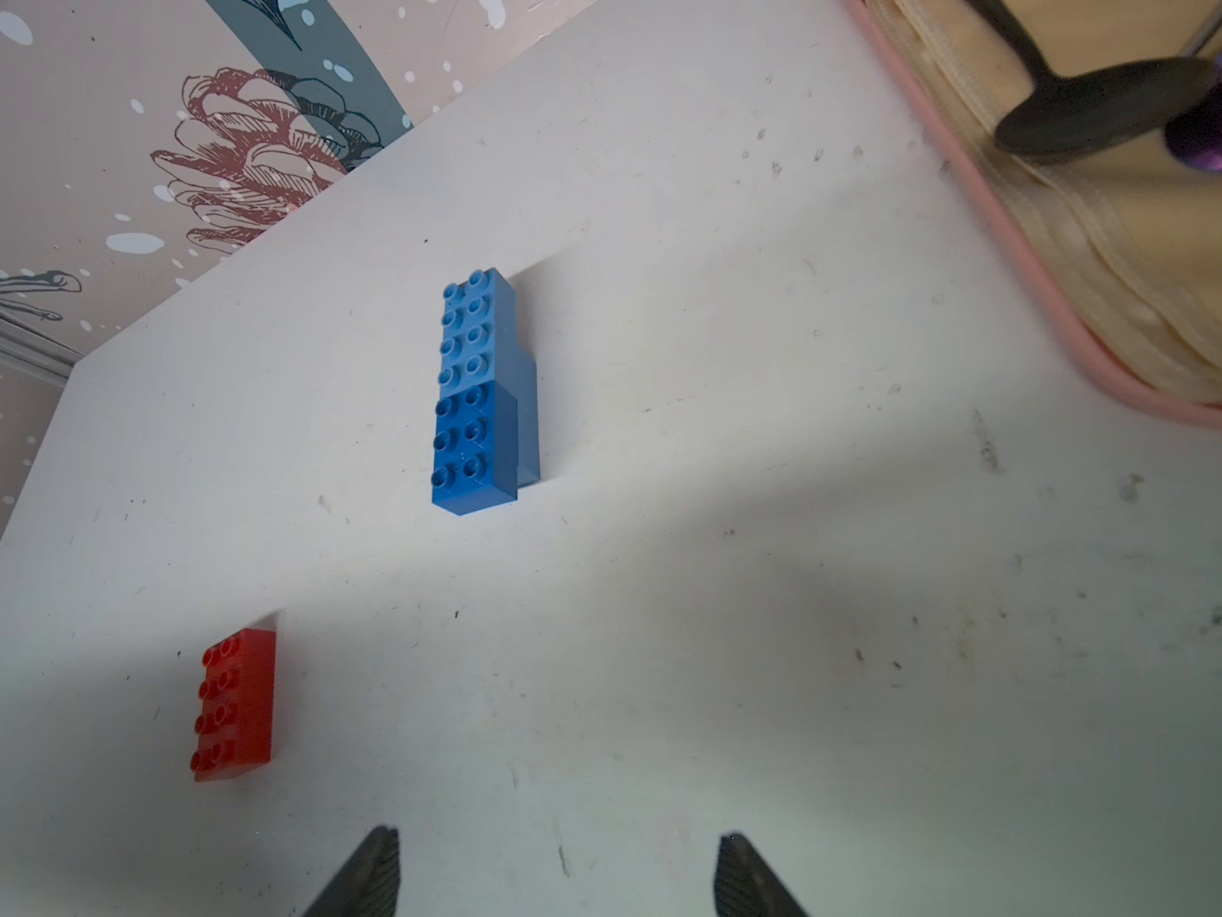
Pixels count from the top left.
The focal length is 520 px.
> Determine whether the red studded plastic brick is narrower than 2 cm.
nope
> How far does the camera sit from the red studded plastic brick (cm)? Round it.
26 cm
